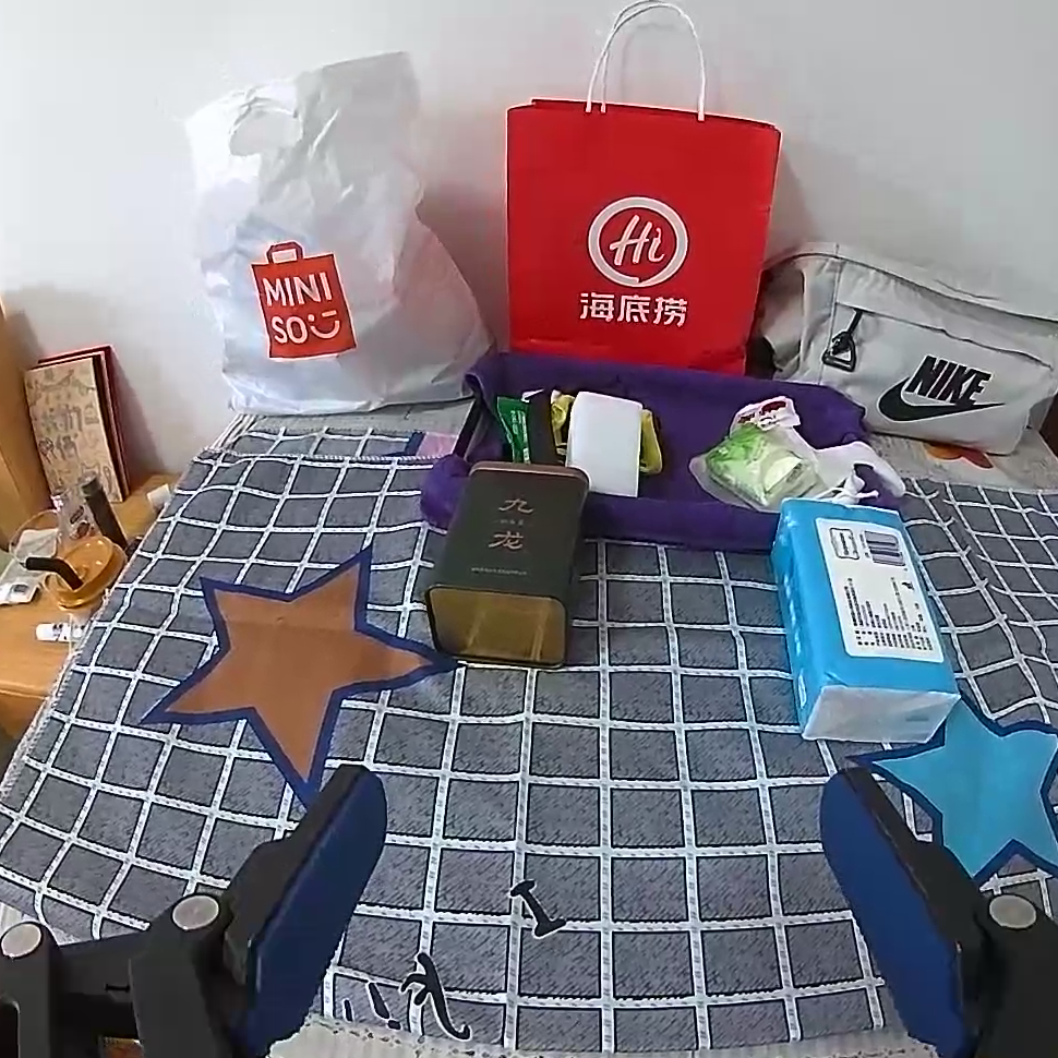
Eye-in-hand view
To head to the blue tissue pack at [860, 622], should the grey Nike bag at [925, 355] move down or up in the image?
down
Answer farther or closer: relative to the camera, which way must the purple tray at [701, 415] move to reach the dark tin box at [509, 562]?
closer
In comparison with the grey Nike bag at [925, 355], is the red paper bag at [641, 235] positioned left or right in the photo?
left
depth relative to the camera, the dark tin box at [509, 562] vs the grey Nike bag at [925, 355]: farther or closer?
closer
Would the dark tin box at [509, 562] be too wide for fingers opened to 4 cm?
Yes.
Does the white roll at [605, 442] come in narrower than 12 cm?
Yes.
